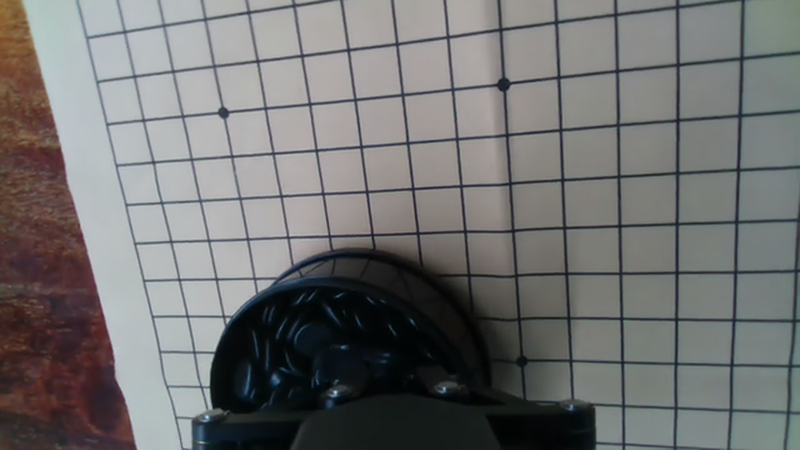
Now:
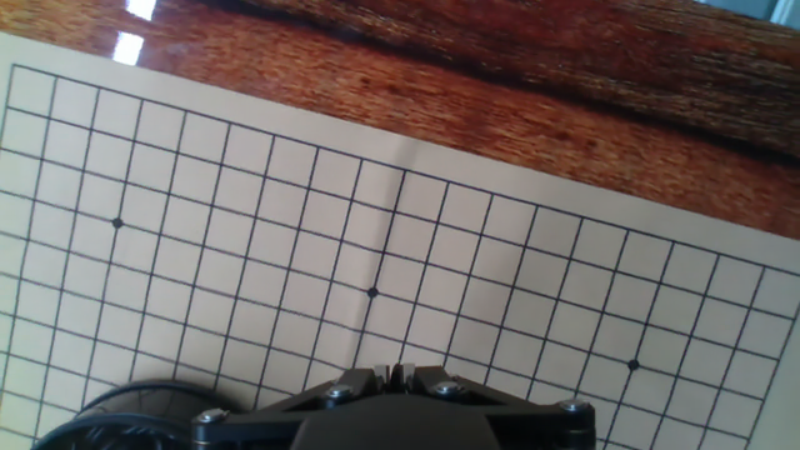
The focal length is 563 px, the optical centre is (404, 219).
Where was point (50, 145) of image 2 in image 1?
[136, 59]
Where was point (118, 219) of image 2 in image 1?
[222, 108]
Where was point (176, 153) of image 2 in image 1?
[248, 13]
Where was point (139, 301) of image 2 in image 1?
[273, 186]
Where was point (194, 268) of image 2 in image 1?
[310, 131]
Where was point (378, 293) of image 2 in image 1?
[510, 83]
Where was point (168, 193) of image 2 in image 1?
[256, 60]
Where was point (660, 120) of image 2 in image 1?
out of view
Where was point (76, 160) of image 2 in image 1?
[163, 63]
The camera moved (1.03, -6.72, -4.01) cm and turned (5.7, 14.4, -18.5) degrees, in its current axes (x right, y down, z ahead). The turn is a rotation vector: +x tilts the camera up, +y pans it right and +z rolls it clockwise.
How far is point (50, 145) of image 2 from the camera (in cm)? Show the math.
In image 1: (136, 59)
Lens distortion: small
With the camera's turn undone = (136, 59) rotated by (-5.7, -14.4, 18.5) degrees = (19, -12)
Parallax in y = -12 - 145 = -157 px
Pixels from centre = -12 - 219 = -231 px
Depth = (focal length * move down - pixels from centre * move ahead) / parallax = (563 * (-6.72) - (-231) * (-4.01)) / (-157) = (-3783.36 - 926.31) / (-157) = -4709.67 / (-157) = 30.0 cm
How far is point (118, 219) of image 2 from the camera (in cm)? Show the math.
In image 1: (222, 108)
Lens distortion: small
With the camera's turn undone = (222, 108) rotated by (-5.7, -14.4, 18.5) degrees = (99, 75)
Parallax in y = 75 - 219 = -144 px
Pixels from centre = 75 - 219 = -144 px
Depth = (focal length * move down - pixels from centre * move ahead) / parallax = (563 * (-6.72) - (-144) * (-4.01)) / (-144) = (-3783.36 - 577.44) / (-144) = -4360.8 / (-144) = 30.3 cm
